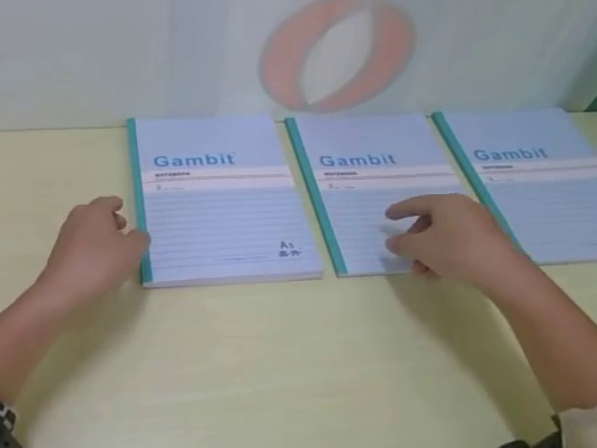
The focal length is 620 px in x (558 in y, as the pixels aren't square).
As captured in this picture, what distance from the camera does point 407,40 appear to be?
58.7 cm

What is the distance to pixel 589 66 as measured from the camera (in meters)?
0.671

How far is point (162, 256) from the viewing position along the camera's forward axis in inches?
18.68

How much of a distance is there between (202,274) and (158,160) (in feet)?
0.457

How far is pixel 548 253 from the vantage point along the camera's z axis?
561 mm

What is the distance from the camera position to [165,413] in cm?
40.5

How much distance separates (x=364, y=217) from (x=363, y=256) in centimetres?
4.9

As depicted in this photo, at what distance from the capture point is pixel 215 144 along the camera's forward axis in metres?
0.578

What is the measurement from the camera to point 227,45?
57.8 cm

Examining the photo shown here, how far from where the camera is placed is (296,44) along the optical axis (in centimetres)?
55.7

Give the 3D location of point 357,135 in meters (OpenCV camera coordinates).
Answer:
(0.057, -0.098, 0.631)

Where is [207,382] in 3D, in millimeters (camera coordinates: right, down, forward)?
(-62, 121, 423)

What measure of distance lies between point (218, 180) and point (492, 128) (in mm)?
307

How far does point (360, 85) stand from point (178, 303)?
0.310 meters

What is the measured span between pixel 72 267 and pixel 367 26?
363 mm

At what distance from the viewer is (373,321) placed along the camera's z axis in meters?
0.486

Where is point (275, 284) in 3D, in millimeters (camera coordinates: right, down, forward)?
(-19, 53, 493)
